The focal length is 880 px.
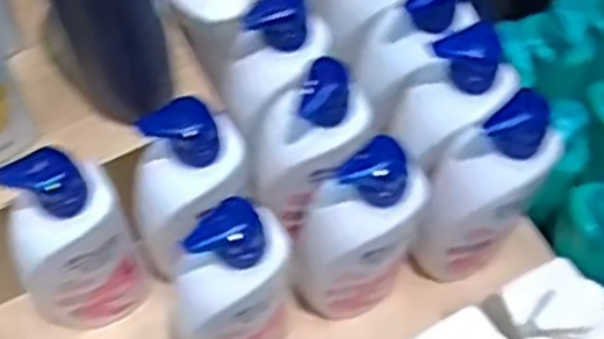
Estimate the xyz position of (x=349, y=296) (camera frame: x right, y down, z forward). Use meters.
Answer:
(0.034, 0.092, 0.644)

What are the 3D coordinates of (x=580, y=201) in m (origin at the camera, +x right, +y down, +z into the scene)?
(0.216, 0.025, 0.698)

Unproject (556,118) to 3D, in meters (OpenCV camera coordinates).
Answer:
(0.189, -0.038, 0.666)

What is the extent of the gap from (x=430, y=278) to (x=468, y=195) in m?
0.121

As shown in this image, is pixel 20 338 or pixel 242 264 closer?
pixel 242 264

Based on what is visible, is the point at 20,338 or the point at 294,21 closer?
the point at 294,21

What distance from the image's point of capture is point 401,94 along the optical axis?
2.063 ft

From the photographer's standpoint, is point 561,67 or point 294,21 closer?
point 294,21

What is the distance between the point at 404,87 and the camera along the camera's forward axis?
0.626 m

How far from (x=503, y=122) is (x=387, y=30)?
120 millimetres

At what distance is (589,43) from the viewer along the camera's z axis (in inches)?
29.47

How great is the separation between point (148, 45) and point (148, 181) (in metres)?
0.091

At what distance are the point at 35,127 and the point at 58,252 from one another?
0.092 metres

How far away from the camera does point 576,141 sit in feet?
2.274

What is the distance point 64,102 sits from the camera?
0.611 meters

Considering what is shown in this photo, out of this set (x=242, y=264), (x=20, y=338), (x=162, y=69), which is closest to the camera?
(x=242, y=264)

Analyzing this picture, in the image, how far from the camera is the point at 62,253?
0.560m

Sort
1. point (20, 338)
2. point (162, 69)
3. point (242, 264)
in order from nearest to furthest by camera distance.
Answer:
1. point (242, 264)
2. point (162, 69)
3. point (20, 338)

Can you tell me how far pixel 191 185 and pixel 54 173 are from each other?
0.313ft

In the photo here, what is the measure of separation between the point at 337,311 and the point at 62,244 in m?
0.223

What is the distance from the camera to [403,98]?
0.627m

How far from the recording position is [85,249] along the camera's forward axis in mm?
567

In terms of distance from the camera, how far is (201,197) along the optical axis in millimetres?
588
